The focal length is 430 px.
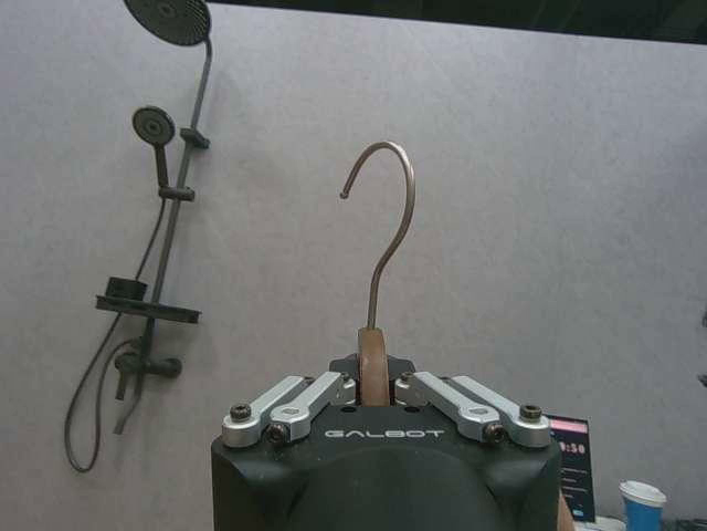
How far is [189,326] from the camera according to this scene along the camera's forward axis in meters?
1.34

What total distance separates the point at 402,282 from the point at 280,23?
0.98m

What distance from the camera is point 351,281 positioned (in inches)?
52.23

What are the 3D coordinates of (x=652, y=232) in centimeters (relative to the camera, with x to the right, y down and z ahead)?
(90.3, -11.0, 129.4)

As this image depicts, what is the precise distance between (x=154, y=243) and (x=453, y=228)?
941 mm

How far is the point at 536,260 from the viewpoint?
51.28 inches

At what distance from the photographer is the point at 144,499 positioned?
49.78 inches

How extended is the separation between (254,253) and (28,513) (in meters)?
1.01

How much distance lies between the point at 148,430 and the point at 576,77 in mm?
1723

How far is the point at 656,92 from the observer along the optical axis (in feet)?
4.46

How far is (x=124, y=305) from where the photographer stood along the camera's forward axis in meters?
1.24

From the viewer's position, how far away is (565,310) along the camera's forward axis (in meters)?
1.28

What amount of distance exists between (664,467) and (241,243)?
1372mm

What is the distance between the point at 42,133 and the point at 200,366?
97.8 cm

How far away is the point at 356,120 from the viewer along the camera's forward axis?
140.5cm

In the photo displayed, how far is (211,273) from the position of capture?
1.36 m

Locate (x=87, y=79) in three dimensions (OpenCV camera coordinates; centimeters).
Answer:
(-91.0, -66.0, 149.1)

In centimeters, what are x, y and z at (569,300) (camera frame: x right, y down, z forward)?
(64.6, 9.0, 127.9)
